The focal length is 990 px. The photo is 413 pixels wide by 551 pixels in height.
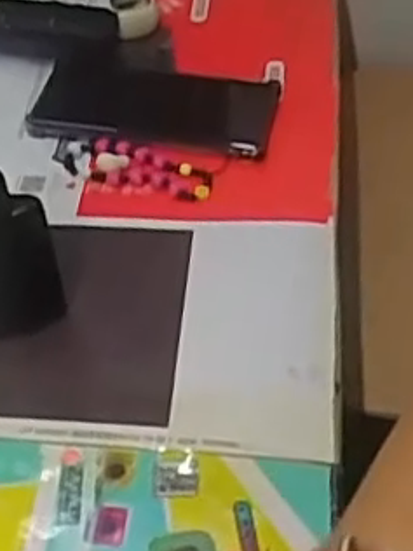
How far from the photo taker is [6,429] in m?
0.521

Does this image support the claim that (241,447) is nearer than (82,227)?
Yes

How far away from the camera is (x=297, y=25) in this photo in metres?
0.780

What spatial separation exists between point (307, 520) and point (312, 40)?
1.296ft

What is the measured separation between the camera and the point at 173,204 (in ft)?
2.041

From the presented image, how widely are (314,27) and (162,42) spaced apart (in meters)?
0.119

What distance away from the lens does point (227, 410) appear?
52.3 cm

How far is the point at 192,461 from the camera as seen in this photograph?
0.507 m

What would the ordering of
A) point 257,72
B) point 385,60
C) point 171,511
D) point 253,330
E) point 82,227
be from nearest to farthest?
1. point 171,511
2. point 253,330
3. point 82,227
4. point 257,72
5. point 385,60

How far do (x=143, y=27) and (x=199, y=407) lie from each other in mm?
339

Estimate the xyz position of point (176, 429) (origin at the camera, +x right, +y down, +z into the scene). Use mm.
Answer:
(-16, 78, 518)

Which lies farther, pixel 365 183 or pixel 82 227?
pixel 365 183

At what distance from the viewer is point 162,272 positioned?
0.596m

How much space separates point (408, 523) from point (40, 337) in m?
0.261

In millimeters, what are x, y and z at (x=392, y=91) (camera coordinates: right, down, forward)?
(157, -155, 835)

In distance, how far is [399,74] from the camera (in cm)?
85.0

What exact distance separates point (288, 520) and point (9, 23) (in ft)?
1.456

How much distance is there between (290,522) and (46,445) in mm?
128

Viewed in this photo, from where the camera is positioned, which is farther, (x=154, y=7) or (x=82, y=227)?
(x=154, y=7)

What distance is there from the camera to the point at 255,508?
19.22 inches

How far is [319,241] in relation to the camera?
1.976ft

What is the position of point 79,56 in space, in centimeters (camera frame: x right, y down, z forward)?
(-9.5, -16.4, 72.5)

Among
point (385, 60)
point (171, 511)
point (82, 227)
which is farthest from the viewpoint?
point (385, 60)
